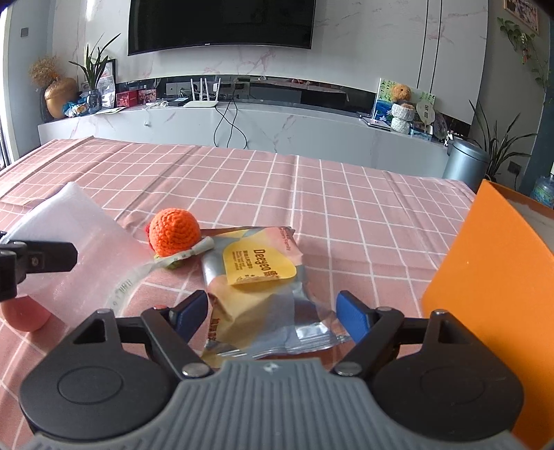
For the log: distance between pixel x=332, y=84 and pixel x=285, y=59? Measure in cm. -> ~32.2cm
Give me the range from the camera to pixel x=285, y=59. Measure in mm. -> Close to 1309mm.
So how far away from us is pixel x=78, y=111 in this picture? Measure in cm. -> It's about 139.5cm away.
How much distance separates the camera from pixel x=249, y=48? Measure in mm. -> The camera is 1292mm from pixel x=249, y=48.
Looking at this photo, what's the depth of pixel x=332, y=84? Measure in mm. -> The depth is 1366mm.
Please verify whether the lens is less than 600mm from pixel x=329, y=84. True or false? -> false
